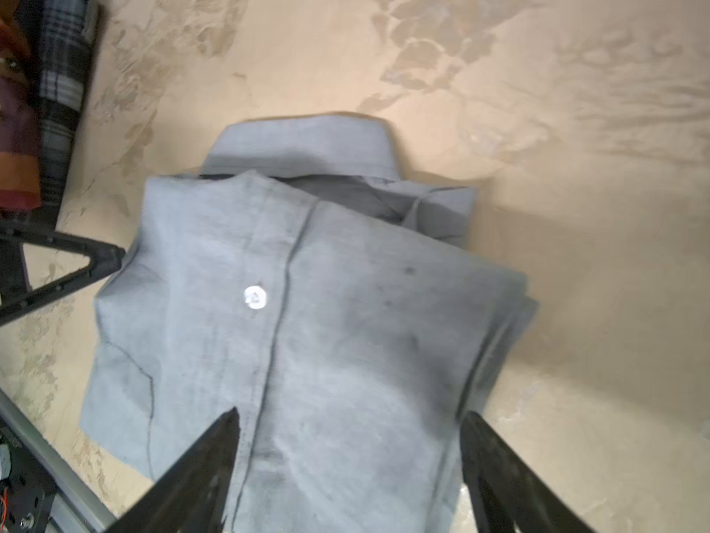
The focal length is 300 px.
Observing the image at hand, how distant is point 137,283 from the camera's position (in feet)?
0.651

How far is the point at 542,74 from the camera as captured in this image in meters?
0.168

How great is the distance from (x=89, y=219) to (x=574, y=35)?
1.474ft

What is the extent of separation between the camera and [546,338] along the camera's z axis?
0.158 meters

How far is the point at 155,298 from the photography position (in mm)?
192

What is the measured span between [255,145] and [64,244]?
13.0 cm

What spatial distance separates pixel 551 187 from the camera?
0.533ft

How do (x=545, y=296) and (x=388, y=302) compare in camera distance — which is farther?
(x=545, y=296)

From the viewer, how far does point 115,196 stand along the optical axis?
0.311 metres

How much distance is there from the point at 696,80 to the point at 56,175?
543 mm

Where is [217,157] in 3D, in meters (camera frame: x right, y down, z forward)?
(-0.109, -0.080, 0.233)

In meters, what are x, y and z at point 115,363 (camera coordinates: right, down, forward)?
(-0.164, 0.062, 0.203)

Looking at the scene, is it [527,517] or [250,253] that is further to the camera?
[250,253]

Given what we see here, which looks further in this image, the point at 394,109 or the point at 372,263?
the point at 394,109

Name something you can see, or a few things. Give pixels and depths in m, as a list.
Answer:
- white button [254, 296]: 0.155 m

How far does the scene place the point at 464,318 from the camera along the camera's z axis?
4.99 inches

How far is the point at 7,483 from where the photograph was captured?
32.1cm

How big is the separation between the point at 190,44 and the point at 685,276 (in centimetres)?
40.1
